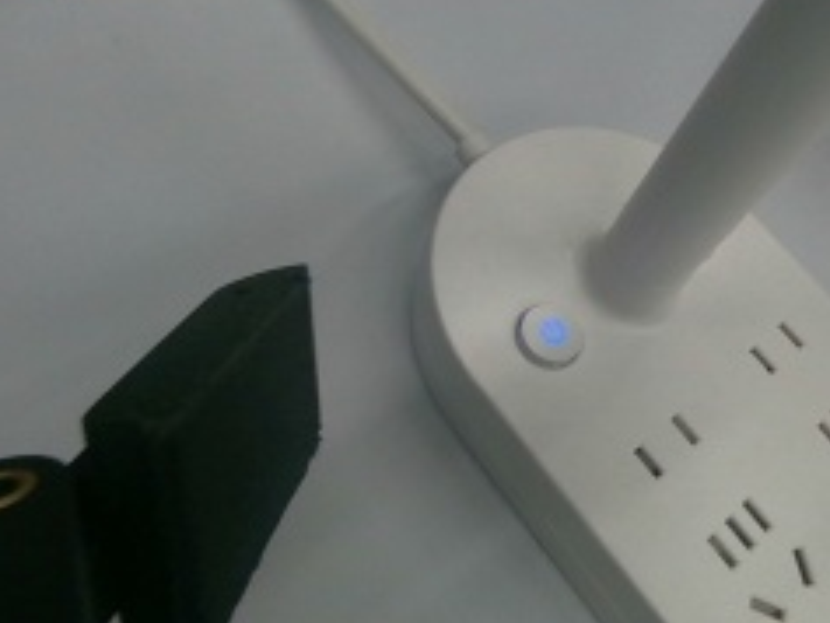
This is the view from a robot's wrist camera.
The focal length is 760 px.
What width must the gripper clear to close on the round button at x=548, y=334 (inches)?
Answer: 0.6 inches
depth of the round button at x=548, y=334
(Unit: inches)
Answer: 6.9 inches
